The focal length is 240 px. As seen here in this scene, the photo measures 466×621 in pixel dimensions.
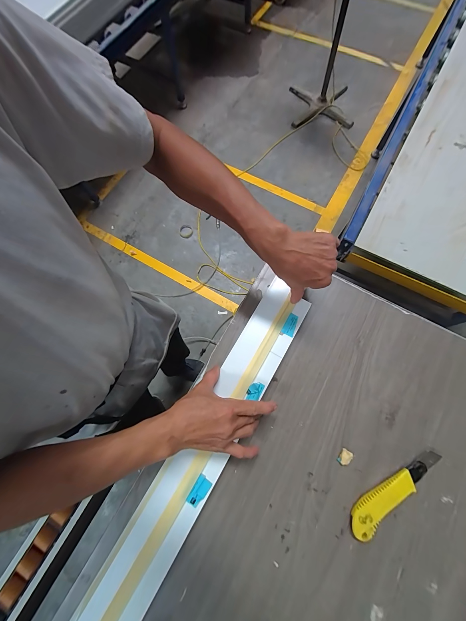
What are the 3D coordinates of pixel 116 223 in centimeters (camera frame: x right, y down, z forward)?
(-76.6, -57.0, 158.6)

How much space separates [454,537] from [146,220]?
1.791 m

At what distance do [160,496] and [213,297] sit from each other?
3.676ft

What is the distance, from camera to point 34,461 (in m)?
0.285

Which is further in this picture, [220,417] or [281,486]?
[281,486]

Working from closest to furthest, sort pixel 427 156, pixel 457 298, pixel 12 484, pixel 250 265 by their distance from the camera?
1. pixel 12 484
2. pixel 457 298
3. pixel 427 156
4. pixel 250 265

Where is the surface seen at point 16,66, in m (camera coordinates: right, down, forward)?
(-0.160, -0.180, 0.179)

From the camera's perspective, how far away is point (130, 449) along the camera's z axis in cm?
29.7

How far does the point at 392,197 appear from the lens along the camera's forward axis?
2.903 feet

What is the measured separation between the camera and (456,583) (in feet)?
1.099

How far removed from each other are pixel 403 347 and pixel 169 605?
540 millimetres

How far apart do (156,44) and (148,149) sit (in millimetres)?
2459

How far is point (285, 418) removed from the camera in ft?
1.336

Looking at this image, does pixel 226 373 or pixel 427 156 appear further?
pixel 427 156

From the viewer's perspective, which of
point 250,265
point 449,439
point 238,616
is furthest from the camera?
point 250,265

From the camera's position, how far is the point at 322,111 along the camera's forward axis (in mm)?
1834

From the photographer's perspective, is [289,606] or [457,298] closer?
[289,606]

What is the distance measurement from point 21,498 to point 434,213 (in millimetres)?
1243

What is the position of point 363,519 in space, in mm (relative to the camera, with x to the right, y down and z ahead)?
(189, 304, 352)

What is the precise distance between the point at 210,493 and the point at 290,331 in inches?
11.12

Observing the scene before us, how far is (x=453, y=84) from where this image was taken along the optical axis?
1.014 m

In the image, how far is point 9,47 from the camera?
6.78 inches

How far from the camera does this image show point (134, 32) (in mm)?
1465
